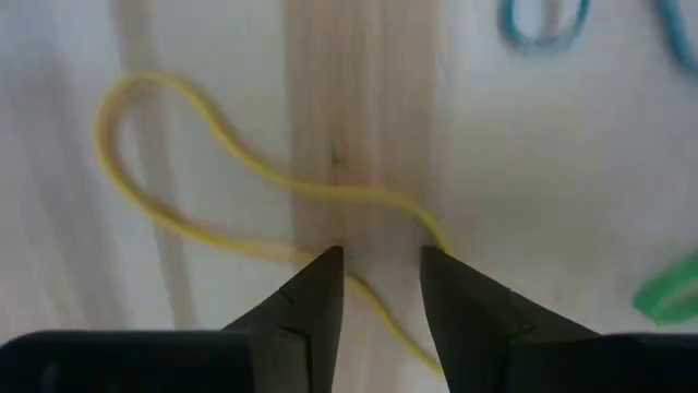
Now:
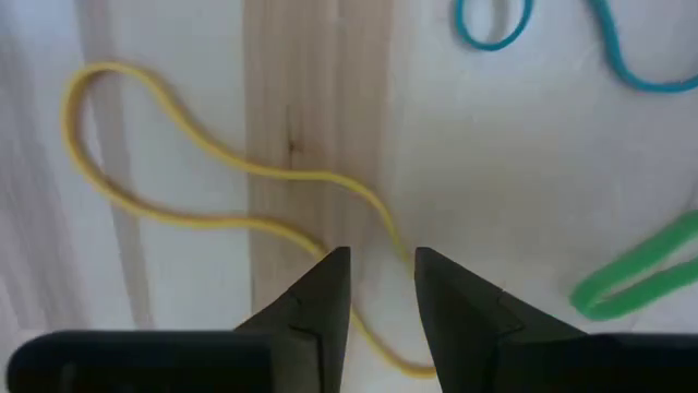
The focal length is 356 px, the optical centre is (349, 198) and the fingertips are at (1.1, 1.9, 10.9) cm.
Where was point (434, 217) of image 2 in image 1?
[483, 228]
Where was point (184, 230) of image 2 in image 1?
[228, 251]
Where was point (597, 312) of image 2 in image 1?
[663, 316]
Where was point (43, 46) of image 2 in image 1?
[84, 61]
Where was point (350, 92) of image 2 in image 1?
[393, 104]
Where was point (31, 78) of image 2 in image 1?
[72, 92]
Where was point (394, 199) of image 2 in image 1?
[441, 212]
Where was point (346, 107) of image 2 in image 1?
[389, 120]
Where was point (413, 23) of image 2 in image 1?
[459, 27]
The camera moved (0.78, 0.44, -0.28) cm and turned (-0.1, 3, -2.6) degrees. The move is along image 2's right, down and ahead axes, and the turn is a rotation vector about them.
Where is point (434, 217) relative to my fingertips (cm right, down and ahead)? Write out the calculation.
Match in image 1: (483, 228)
Lens distortion: small
Corrected for the turn = (483, 228) rotated by (0.1, -3, 2.6) degrees = (461, 232)
Shift in x = 461 − 434 = 27 px
Pixels from centre = 461 − 349 = 112 px
Depth = (focal length × move right − pixels from centre × move ahead) / shift = (356 × 0.78 − 112 × (-0.28)) / 27 = (277.68 − (-31.36)) / 27 = 309.04 / 27 = 11.4 cm
Right of the camera = (x − centre x) × depth / focal length = (434 − 349) × 11.4 / 356 = 2.7 cm
Down from the camera = (y − centre y) × depth / focal length = (217 − 198) × 11.4 / 356 = 0.6 cm
Offset = (right, down, depth) − fingertips = (2.7, 0.6, 11.4) − (1.1, 1.9, 10.9) = (1.6, -1.3, 0.5) cm
Would closing now pinch that exact spot? maybe
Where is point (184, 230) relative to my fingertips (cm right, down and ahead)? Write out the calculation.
Match in image 1: (228, 251)
Lens distortion: small
Corrected for the turn = (228, 251) rotated by (0.1, -3, 2.6) degrees = (205, 245)
Shift in x = 205 − 184 = 21 px
Pixels from centre = 205 − 349 = -144 px
Depth = (focal length × move right − pixels from centre × move ahead) / shift = (356 × 0.78 − (-144) × (-0.28)) / 21 = (277.68 − 40.32) / 21 = 237.36 / 21 = 11.3 cm
Right of the camera = (x − centre x) × depth / focal length = (184 − 349) × 11.3 / 356 = -5.2 cm
Down from the camera = (y − centre y) × depth / focal length = (230 − 198) × 11.3 / 356 = 1.0 cm
Offset = (right, down, depth) − fingertips = (-5.2, 1.0, 11.3) − (1.1, 1.9, 10.9) = (-6.3, -0.9, 0.4) cm
Would closing now pinch that exact spot? no
